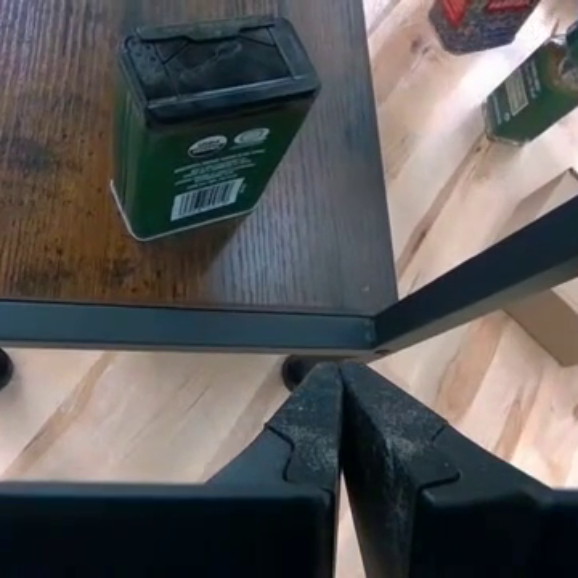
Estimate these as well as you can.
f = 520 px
> How far do the fingertips need to slide left or right to match up with the dark boxy spice container at (x=219, y=85)?
A: 0.030 metres right B: 0.030 metres left
B: 0.030 metres left
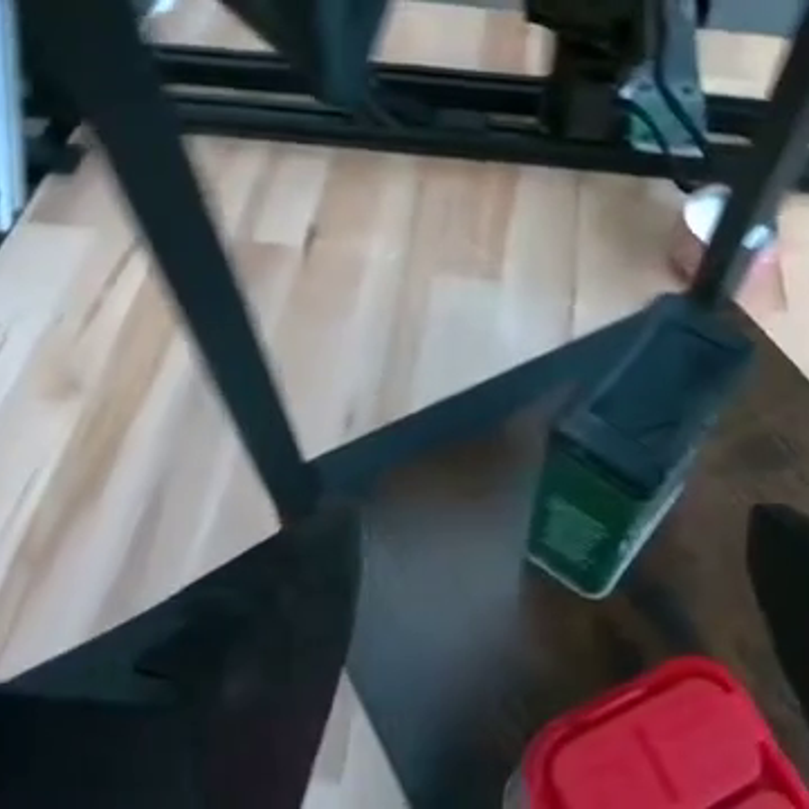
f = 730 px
> How far do the fingertips need to slide left or right to match up with the red boxy container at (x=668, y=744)?
A: 0.023 metres left B: 0.023 metres right
B: 0.023 metres right
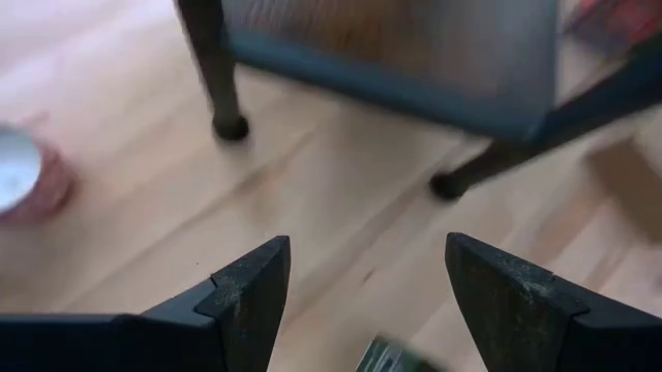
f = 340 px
> How far do the fingertips need to slide left or right to match up with the small pinkish pot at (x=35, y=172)?
A: 0.191 metres right B: 0.191 metres left
B: 0.191 metres left
